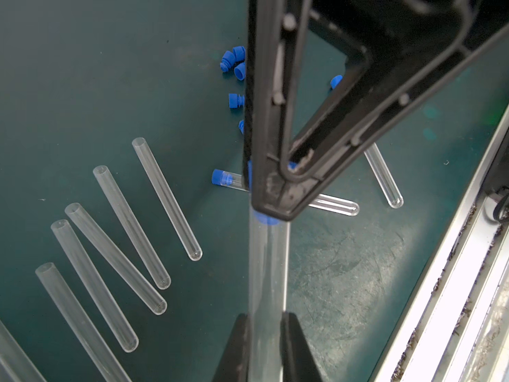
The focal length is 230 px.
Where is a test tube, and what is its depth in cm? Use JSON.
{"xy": [143, 152], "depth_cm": 27.0}
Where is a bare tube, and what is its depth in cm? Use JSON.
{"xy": [74, 210], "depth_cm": 25.3}
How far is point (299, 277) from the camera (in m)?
0.231
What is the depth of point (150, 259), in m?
0.238
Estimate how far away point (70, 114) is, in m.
0.287
